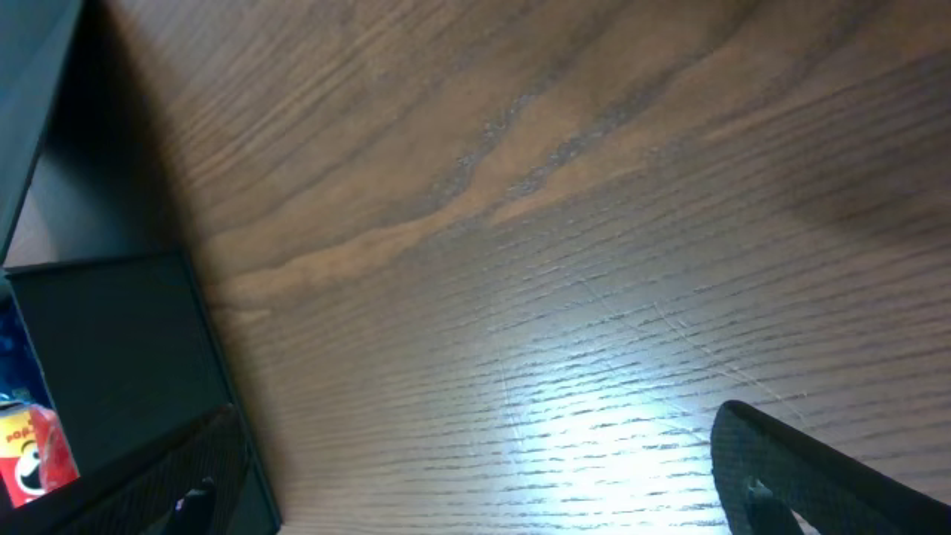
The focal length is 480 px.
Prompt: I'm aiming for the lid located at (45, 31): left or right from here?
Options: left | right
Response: left

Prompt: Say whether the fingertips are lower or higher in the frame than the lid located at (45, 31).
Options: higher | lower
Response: lower

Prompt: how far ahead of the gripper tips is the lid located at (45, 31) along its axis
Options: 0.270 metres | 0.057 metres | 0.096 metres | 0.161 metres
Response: 0.270 metres

